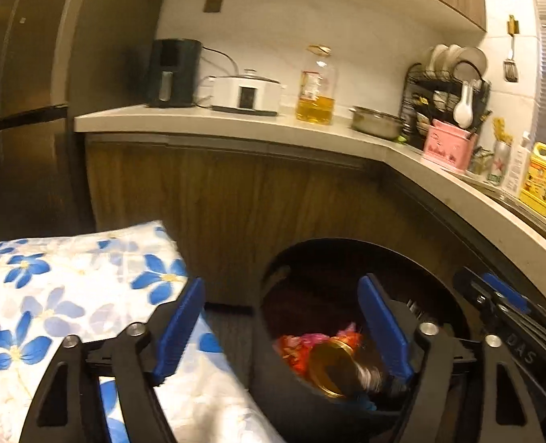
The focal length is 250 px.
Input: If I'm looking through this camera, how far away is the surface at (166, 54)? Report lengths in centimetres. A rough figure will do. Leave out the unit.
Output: 76
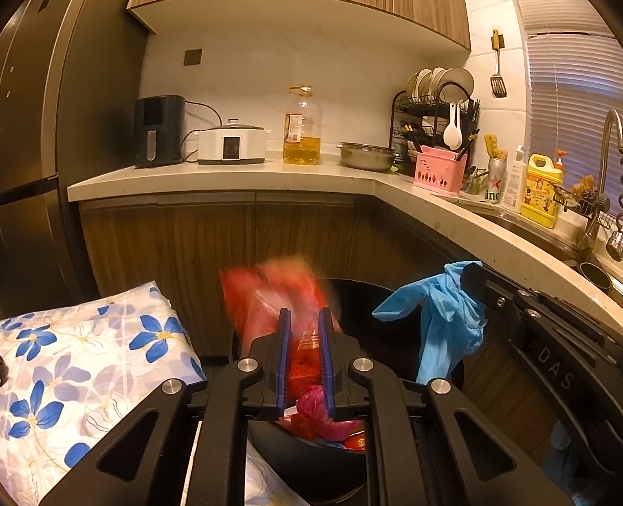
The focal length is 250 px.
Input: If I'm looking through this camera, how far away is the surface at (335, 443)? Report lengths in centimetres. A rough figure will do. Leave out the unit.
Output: 27
